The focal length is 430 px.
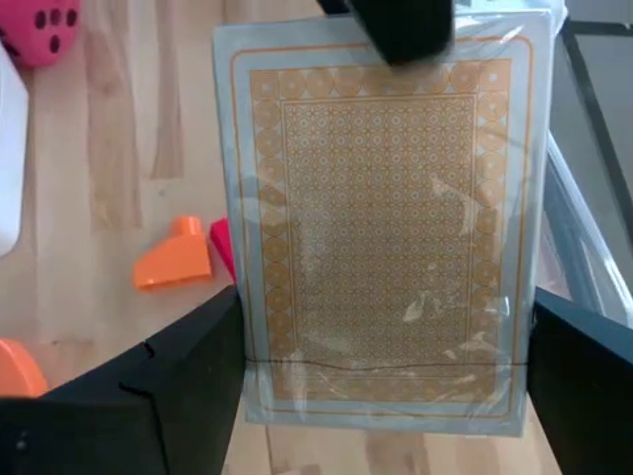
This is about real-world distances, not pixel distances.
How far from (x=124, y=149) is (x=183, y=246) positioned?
4.91 inches

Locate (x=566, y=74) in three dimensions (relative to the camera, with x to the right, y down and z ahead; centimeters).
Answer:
(107.1, -69.8, 175.6)

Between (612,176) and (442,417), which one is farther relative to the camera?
(612,176)

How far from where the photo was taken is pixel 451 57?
0.079 meters

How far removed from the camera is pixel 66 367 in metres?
0.372

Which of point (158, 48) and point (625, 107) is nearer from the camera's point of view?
point (158, 48)

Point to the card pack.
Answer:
[381,226]

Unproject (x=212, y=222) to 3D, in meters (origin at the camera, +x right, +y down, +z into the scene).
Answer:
(-0.100, -0.015, 0.426)

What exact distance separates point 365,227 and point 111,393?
54 millimetres

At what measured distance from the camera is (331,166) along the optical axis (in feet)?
0.290

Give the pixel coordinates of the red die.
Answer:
(41, 27)

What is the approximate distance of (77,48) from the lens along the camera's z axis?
0.449 metres

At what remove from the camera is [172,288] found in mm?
403

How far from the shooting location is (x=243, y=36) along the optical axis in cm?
8.6

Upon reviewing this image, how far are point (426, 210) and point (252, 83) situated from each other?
1.71 inches

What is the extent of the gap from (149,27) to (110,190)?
19.0 centimetres

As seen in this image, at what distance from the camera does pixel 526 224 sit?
84 millimetres

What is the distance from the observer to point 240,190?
93 mm

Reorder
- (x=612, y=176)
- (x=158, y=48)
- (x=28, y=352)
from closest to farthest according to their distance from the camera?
(x=28, y=352), (x=158, y=48), (x=612, y=176)
